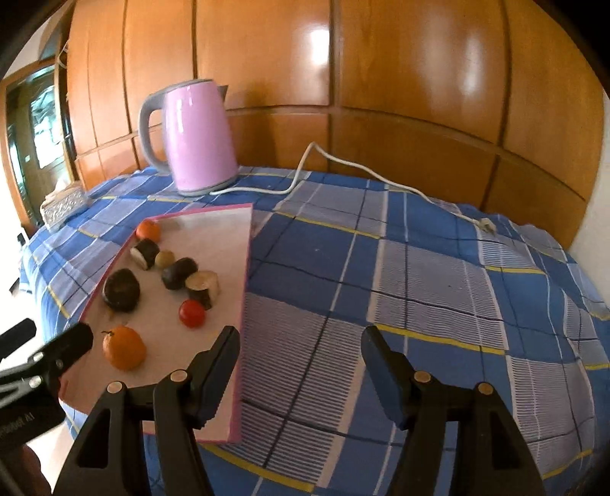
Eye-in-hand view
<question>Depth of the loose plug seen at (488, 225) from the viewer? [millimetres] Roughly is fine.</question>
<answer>333 millimeters.</answer>
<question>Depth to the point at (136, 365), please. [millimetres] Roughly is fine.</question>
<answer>159 millimeters.</answer>
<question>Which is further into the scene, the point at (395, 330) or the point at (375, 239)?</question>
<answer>The point at (375, 239).</answer>
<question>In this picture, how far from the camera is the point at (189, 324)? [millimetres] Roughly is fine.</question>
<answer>193 millimeters.</answer>
